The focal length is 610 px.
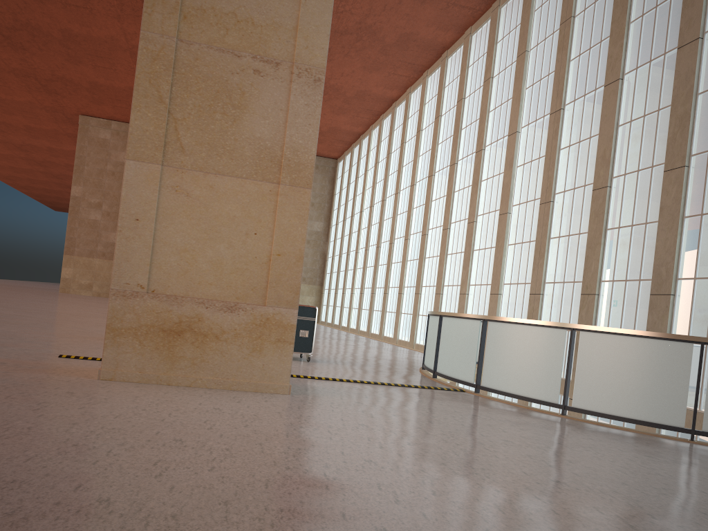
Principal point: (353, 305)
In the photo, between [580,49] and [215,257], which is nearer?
[215,257]

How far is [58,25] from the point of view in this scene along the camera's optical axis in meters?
38.8

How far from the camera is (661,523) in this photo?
5.38m

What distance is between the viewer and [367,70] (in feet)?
132

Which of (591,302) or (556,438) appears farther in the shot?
(591,302)

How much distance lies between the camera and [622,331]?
430 inches

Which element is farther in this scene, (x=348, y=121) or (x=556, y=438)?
(x=348, y=121)

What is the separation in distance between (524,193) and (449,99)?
1213 cm

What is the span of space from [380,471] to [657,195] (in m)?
15.2

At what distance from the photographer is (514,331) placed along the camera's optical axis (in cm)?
1279

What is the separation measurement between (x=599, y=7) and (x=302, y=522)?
75.0 ft

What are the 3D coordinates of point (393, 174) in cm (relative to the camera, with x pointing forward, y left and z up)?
(4450, -284, 953)

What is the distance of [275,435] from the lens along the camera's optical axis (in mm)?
7133

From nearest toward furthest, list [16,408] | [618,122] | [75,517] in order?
[75,517] → [16,408] → [618,122]

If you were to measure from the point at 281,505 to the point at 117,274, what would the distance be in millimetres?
6283

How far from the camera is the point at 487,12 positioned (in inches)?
1218

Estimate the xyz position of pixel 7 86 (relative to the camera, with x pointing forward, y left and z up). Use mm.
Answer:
(52680, 29796, 18902)

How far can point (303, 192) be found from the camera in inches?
409

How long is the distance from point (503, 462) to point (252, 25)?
7.94m

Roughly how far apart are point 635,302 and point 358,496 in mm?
15400

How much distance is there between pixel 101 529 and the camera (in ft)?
12.6

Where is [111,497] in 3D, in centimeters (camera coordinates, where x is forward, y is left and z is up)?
(444, 176, -139)

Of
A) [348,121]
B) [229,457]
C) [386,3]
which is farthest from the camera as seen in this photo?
[348,121]
